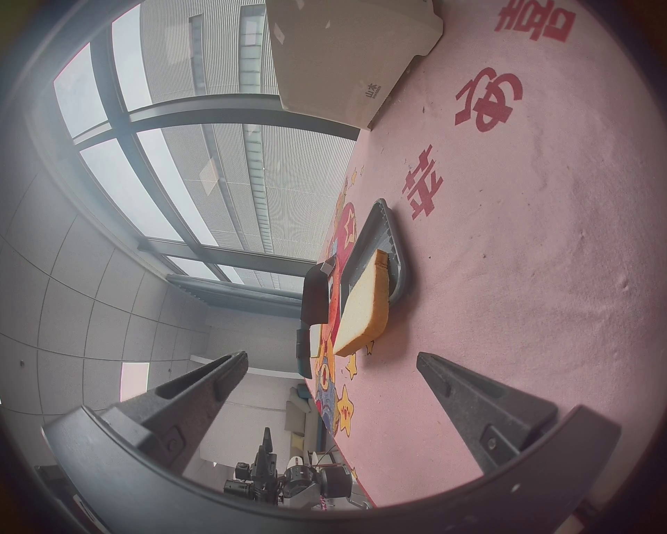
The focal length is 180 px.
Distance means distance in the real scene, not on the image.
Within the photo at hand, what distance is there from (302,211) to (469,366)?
112.0 centimetres

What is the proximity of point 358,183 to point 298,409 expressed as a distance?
428.2 centimetres

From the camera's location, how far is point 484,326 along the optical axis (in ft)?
0.192

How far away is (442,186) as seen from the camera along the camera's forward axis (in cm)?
9.6

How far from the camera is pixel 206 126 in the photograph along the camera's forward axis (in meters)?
0.524

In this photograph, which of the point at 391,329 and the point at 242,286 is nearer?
the point at 391,329

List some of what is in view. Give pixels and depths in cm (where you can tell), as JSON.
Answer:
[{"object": "plate", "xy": [388, 243]}, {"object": "toaster", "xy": [347, 56]}, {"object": "bread", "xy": [364, 306], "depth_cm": 13.1}]

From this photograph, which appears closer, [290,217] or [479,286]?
[479,286]

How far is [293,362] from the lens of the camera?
3.550 metres

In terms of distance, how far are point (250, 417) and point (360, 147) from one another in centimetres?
497.1

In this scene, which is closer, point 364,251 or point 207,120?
point 364,251

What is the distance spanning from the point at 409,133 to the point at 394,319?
17.1cm

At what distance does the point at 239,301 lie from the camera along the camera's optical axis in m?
2.648

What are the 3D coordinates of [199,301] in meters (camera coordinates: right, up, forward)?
(-2.762, -0.718, 3.141)

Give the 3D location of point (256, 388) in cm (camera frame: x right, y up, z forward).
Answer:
(-174.3, -273.0, 337.5)

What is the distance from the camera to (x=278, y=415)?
3.241m

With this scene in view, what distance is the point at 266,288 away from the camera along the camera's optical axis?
2.581 metres

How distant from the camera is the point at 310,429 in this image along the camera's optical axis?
2.879m
